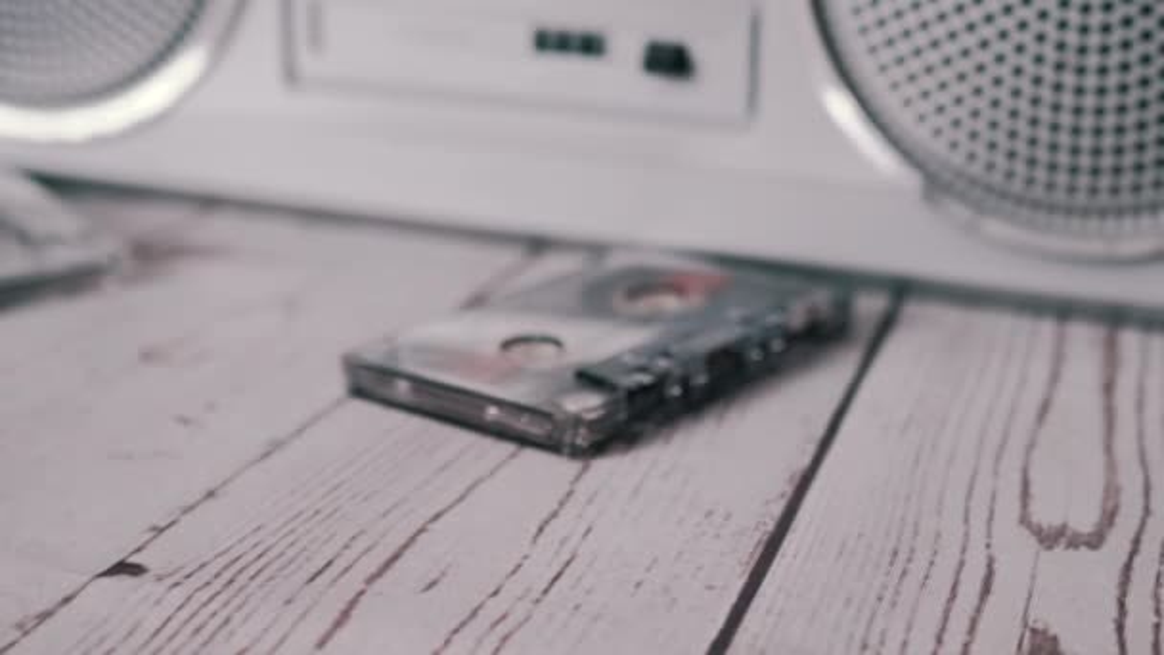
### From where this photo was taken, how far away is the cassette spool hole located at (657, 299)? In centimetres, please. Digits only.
52.0

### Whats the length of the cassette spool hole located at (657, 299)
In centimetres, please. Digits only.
2.1

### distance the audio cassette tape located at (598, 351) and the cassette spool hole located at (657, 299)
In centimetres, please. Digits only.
4.4

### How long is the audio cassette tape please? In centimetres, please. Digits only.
10.8

